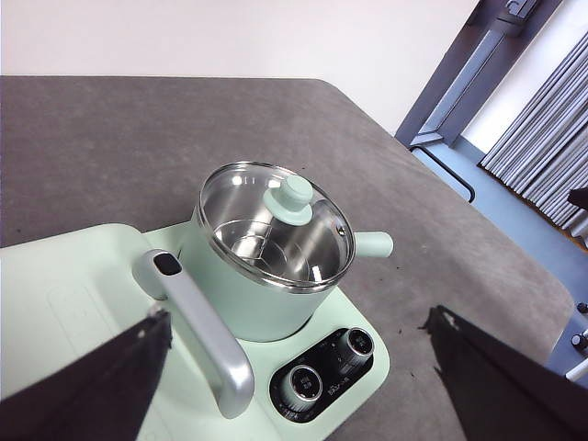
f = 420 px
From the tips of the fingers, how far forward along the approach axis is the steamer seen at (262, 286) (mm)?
196 millimetres
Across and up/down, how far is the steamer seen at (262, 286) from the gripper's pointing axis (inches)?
Left by 1.3 inches, down by 3.9 inches
